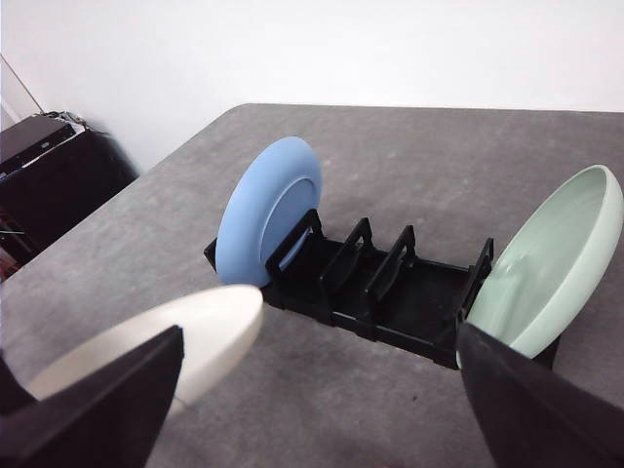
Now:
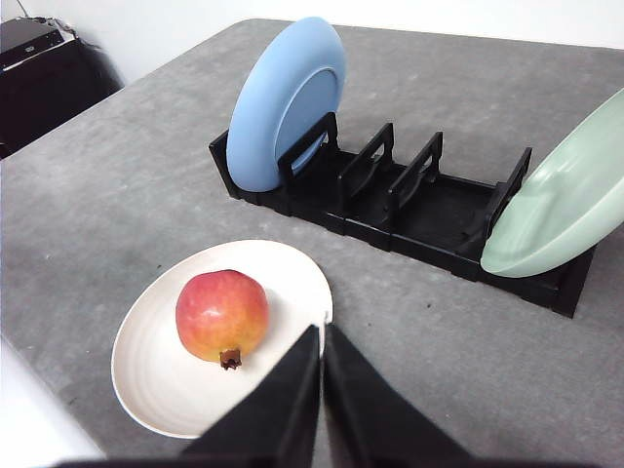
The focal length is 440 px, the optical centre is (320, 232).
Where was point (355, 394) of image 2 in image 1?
on the gripper
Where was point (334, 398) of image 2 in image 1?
on the gripper
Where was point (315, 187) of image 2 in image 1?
[305, 279]
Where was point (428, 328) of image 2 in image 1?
[414, 422]
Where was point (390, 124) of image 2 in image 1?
[365, 218]
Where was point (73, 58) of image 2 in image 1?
[85, 147]
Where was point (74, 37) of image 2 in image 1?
[85, 128]
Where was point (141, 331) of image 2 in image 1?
hidden
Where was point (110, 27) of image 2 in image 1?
[117, 117]
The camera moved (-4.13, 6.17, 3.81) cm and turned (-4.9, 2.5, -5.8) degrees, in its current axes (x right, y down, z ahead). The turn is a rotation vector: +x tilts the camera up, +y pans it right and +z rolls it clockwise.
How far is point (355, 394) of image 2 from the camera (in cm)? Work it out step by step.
In image 1: it moves with the camera, so can't triangulate
Depth ≈ 8.4 cm
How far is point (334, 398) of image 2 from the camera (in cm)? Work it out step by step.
In image 1: it moves with the camera, so can't triangulate
Depth ≈ 9.2 cm
